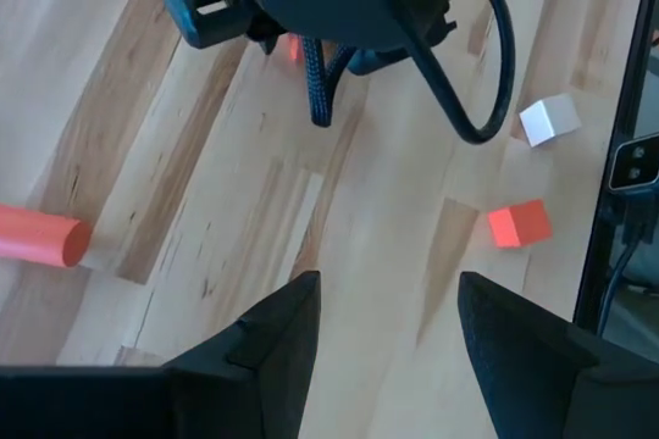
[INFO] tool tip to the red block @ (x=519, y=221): 207 mm
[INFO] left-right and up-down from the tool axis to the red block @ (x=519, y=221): right by 105 mm; down by 42 mm
